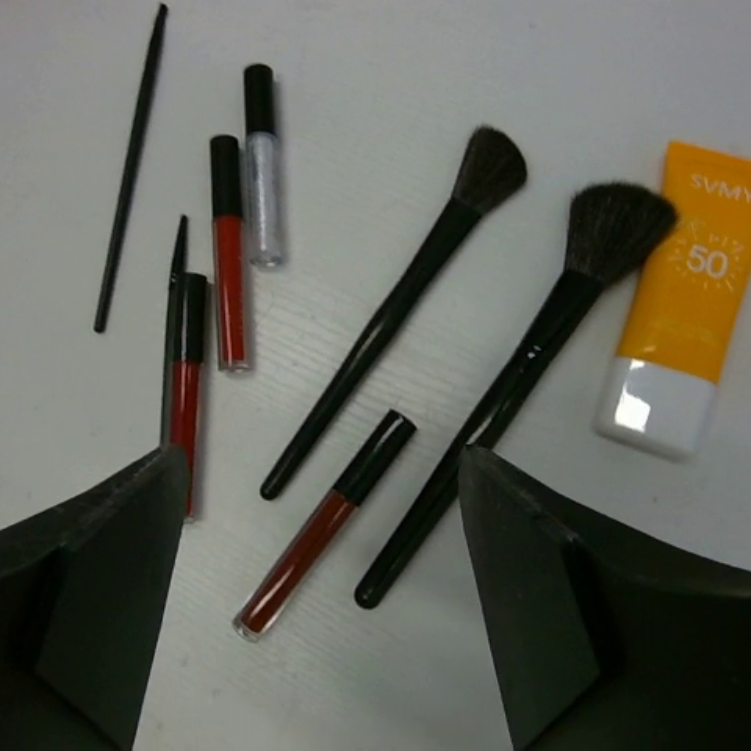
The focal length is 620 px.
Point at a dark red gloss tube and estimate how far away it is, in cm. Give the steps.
Position in the image: (396, 429)
Opposite edges: (242, 636), (404, 417)
Span in pixels = √((404 - 242)² + (636 - 417)²) = 272 px
Real span ≈ 10.4 cm
Depth = focal length × real span / span in pixels = 620 × 10.4 / 272 = 23.7 cm
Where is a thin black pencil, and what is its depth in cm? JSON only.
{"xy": [149, 74], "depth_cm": 28.7}
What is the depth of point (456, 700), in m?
0.224
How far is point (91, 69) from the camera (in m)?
0.296
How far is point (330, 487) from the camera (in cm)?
24.5
